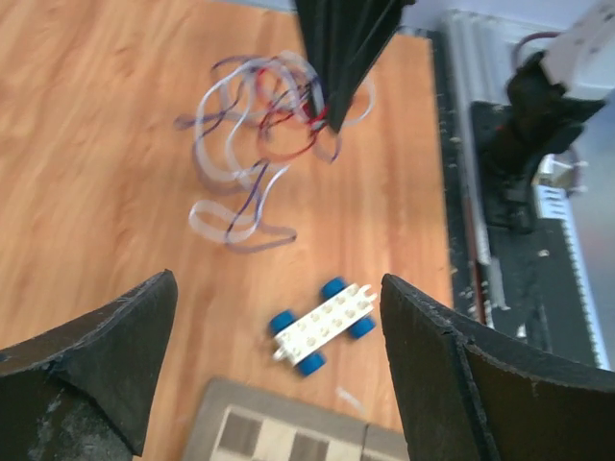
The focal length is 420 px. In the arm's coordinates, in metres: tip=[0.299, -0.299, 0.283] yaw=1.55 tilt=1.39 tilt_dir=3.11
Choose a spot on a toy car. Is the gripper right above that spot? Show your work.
Toy car: pixel (305, 333)
Going straight down, the gripper lands at: (256, 386)
Offset right in the image ≈ 0.044 m
Offset up in the image ≈ 0.048 m
Image right, in the arm's axes = (cos(yaw), sin(yaw)) = (cos(1.55), sin(1.55)) = (0.021, 1.000)
Image up, in the arm's axes = (-sin(yaw), cos(yaw)) = (-1.000, 0.021)
Move = offset right · image right + offset up · image up = 0.044 · (0.021, 1.000) + 0.048 · (-1.000, 0.021) = (-0.047, 0.045) m
Goal = tip + move = (0.299, -0.299) + (-0.047, 0.045) = (0.252, -0.254) m
Distance to move = √((-0.047)² + 0.045²) = 0.065 m
Lined up (within 0.02 m)? 0.065 ≥ 0.02, so no
